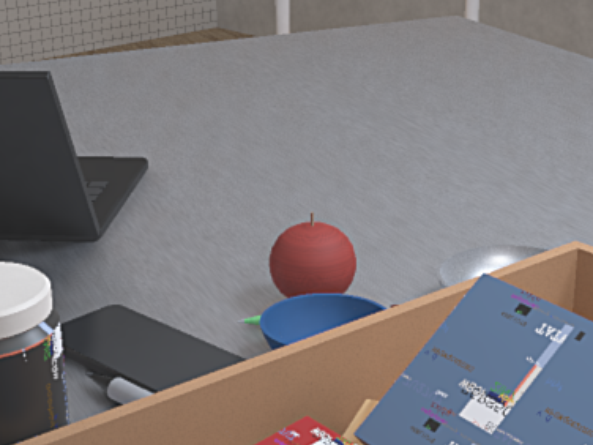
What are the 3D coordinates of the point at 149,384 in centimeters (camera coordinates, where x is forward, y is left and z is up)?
(77.6, 9.5, -10.4)

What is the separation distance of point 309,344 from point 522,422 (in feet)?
0.60

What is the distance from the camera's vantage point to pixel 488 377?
539 millimetres

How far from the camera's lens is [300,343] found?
67.8cm

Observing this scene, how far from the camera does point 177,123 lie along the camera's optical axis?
4.523 ft

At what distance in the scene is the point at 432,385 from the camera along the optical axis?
55.0 cm

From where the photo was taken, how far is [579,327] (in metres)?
0.53

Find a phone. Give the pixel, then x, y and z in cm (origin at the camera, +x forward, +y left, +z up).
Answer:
(141, 349), at (82.3, 10.6, -8.6)

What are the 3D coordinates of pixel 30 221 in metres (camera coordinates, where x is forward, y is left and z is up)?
(1.021, 0.223, 0.001)

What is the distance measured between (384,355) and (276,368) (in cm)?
8.2

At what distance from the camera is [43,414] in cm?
59.1

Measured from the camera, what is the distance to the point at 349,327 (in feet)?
2.29

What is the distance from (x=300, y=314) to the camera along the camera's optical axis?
2.767ft
